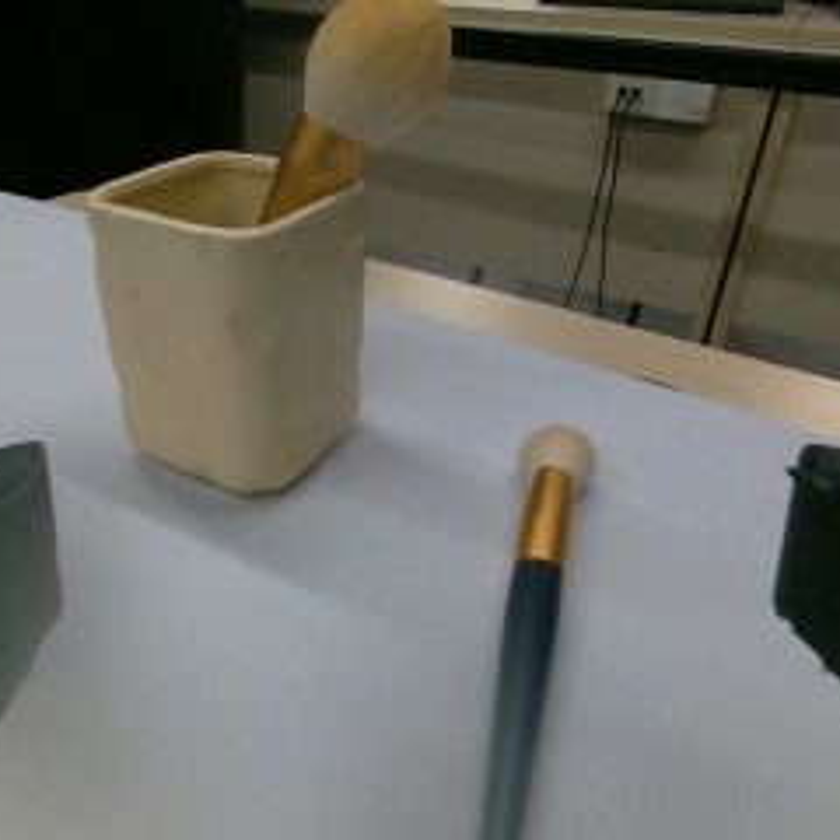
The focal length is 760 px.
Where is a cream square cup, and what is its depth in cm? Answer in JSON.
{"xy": [232, 292], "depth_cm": 24.1}
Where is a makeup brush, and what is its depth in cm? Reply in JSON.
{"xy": [383, 40], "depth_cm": 24.0}
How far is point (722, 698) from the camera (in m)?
0.22
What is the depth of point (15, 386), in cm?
36.5
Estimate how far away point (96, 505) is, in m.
0.29
